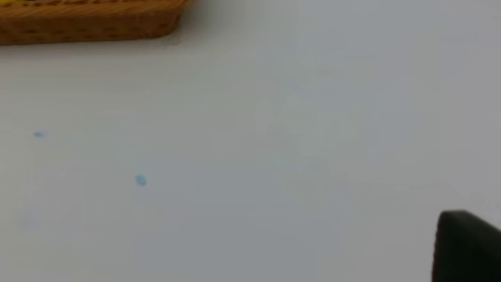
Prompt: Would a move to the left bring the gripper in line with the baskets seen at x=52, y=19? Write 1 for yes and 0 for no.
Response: 1

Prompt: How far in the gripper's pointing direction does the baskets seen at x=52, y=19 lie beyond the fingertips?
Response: 40.6 centimeters

